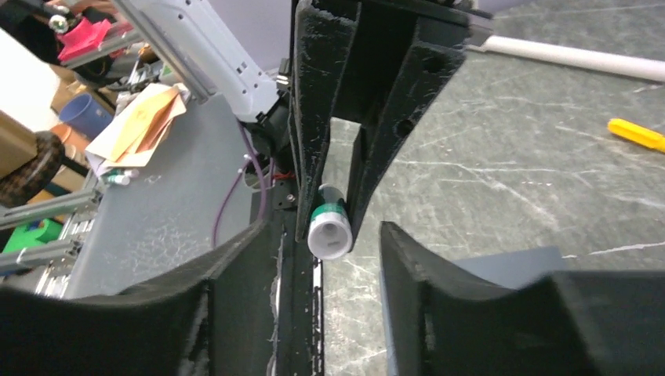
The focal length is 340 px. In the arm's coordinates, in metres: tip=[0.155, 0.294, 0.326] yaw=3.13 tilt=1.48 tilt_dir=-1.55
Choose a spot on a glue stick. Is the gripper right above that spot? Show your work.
Glue stick: at (328, 236)
Spot straight below the gripper: (325, 229)
Error right in the image ≈ 0.001 m
Error up in the image ≈ -0.001 m
Image right, in the arm's axes = (cos(yaw), sin(yaw)) = (cos(3.13), sin(3.13)) = (-1.000, 0.012)
Image up, in the arm's axes = (-sin(yaw), cos(yaw)) = (-0.012, -1.000)
Move = error right * image right + error up * image up = 0.001 * (-1.000, 0.012) + (-0.001) * (-0.012, -1.000) = (-0.001, 0.001) m
Goal = tip + move = (0.155, 0.294) + (-0.001, 0.001) = (0.154, 0.295) m
Distance to move = sqrt((-0.001)^2 + 0.001^2) = 0.001 m
Lined up (within 0.02 m)? 0.001 < 0.02, so yes
